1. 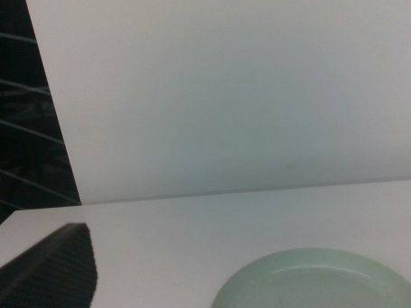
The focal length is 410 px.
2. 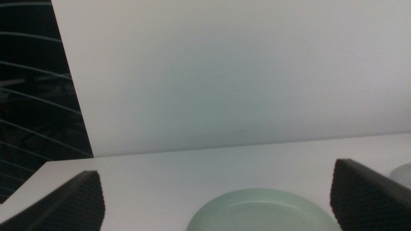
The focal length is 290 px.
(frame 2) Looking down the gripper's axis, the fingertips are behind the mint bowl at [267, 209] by 228 millimetres.
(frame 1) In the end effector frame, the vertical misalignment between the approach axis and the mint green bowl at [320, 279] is 201 millimetres down.
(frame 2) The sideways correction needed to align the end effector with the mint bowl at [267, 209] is 81 millimetres right.
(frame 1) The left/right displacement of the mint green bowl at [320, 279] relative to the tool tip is 76 millimetres right.
